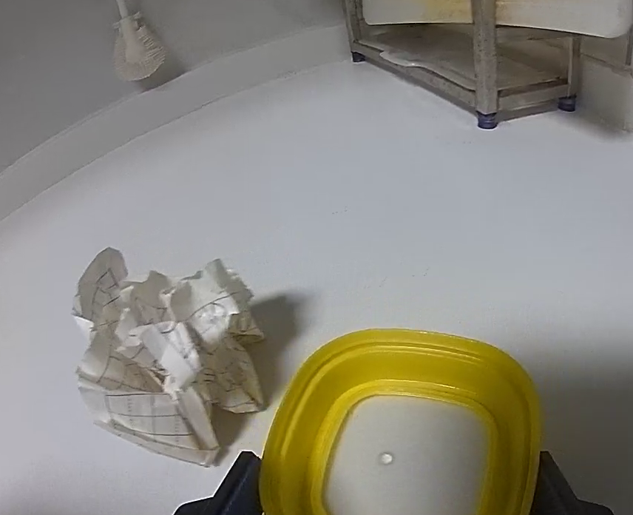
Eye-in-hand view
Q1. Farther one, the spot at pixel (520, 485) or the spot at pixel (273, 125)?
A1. The spot at pixel (273, 125) sits farther back.

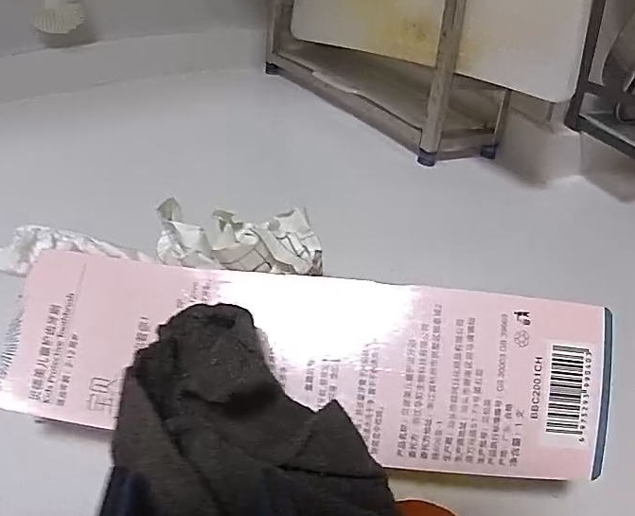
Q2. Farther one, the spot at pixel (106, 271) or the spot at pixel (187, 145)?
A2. The spot at pixel (187, 145) sits farther back.

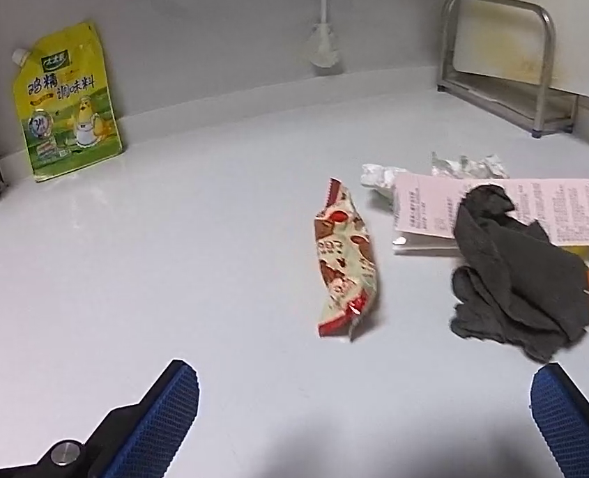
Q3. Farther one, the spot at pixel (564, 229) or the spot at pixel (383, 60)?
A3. The spot at pixel (383, 60) sits farther back.

